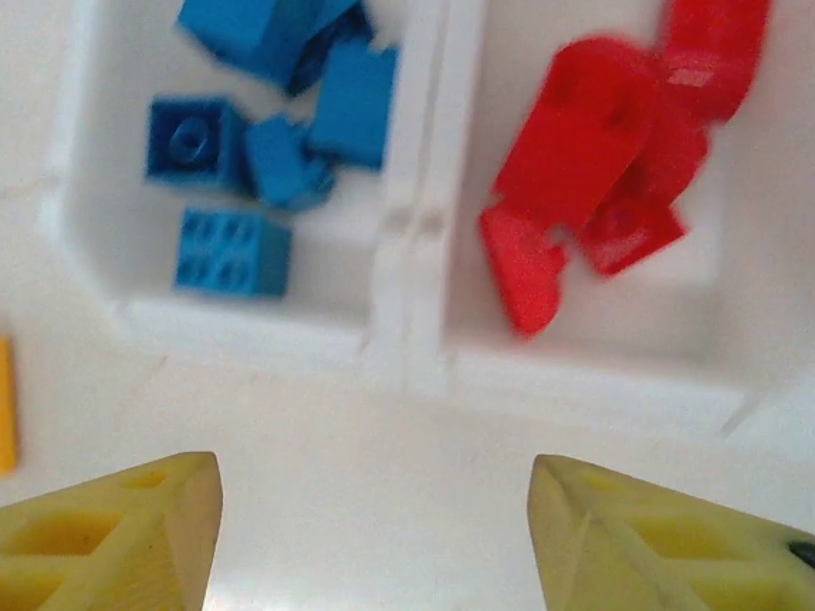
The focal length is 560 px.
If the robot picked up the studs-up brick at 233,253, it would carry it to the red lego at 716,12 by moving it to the right in the frame.
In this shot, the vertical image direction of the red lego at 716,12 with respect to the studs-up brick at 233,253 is up.
